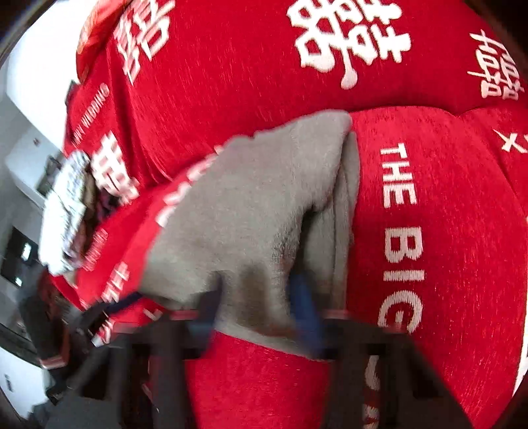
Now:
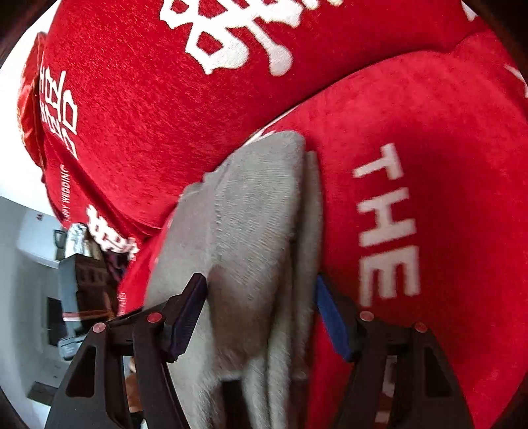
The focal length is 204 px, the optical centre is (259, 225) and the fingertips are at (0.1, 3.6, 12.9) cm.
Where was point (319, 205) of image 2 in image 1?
[355, 165]
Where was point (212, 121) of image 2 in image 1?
[284, 96]
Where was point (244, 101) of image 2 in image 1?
[314, 93]
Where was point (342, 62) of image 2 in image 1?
[386, 97]
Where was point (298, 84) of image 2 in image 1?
[353, 99]
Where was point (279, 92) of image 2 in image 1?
[339, 99]
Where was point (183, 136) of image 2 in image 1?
[256, 98]
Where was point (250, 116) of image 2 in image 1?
[311, 105]
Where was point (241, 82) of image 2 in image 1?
[319, 81]
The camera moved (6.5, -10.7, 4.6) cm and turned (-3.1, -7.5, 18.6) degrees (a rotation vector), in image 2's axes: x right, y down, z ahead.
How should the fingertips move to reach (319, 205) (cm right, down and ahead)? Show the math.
Same point in image 1: (355, 165)
Lens distortion: too large to triangulate
Depth by eye ≈ 13.3 cm
Right of the camera ≈ 4.1 cm
Down from the camera ≈ -1.3 cm
From the fingertips = (right, down, depth) − fingertips = (4.1, -1.3, 13.3) − (0.1, 3.6, 12.9) = (4.0, -4.9, 0.4) cm
Between the fingers? no
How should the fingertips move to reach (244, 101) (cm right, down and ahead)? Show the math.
Same point in image 1: (314, 93)
Lens distortion: too large to triangulate
Depth by eye ≈ 20.2 cm
Right of the camera ≈ -1.6 cm
Down from the camera ≈ -14.2 cm
From the fingertips = (right, down, depth) − fingertips = (-1.6, -14.2, 20.2) − (0.1, 3.6, 12.9) = (-1.7, -17.8, 7.3) cm
Between the fingers? no
